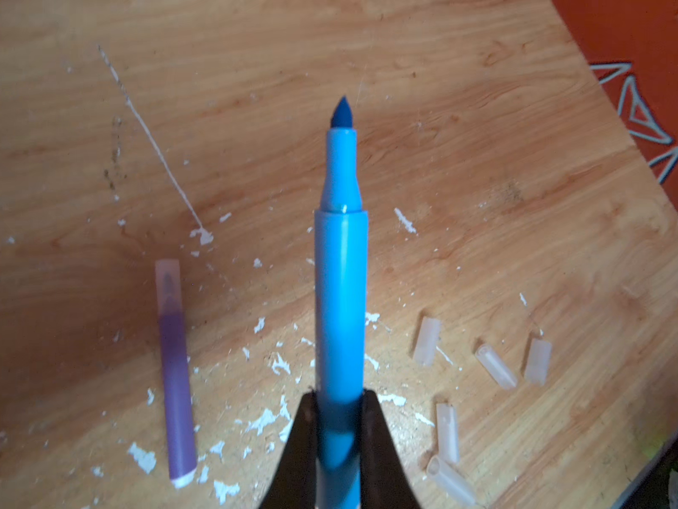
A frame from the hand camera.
Q1. distance camera the blue pen seen at <341, 286>
I need it in cm.
A1. 7.6

Q2. Which of these two is further from the camera: pixel <451, 437>, pixel <335, 373>?
A2. pixel <451, 437>

Q3. Pixel <540, 311> — depth (cm)?
A3. 28.9

Q4. Is pixel <216, 375> or is pixel <668, 160> the farther one from the camera?
A4. pixel <668, 160>

Q5. Can you tell how far pixel <273, 404> is from the camera (cm)?
A5. 21.0

Q6. how far is it the blue pen seen at <341, 286> to pixel <216, 375>
I need it in cm.
A6. 17.1

Q7. Guess how far pixel <670, 163> is from the lens. I need it in cm.
A7. 42.7

